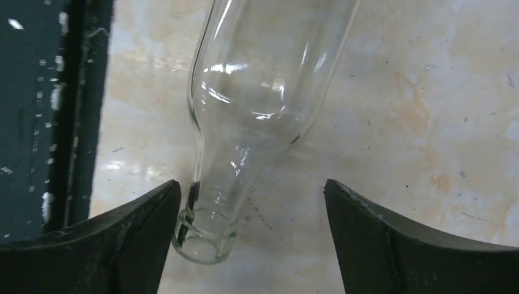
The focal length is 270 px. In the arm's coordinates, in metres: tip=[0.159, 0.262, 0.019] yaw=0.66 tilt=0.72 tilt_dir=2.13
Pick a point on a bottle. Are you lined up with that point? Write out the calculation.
Bottle: at (271, 43)
Spot straight below the gripper: (251, 181)
Gap right in the picture: about 0.011 m
Gap up in the picture: about 0.078 m
Picture right, in the arm's axes = (cos(yaw), sin(yaw)) = (cos(0.66), sin(0.66)) = (0.790, 0.613)
Picture up, in the arm's axes = (-sin(yaw), cos(yaw)) = (-0.613, 0.790)
Move = gap right * picture right + gap up * picture up = 0.011 * (0.790, 0.613) + 0.078 * (-0.613, 0.790) = (-0.039, 0.068) m
Goal = tip + move = (0.159, 0.262) + (-0.039, 0.068) = (0.120, 0.330) m
Length of the move = sqrt((-0.039)^2 + 0.068^2) = 0.078 m
Lined up (within 0.02 m)? 0.078 >= 0.02, so no
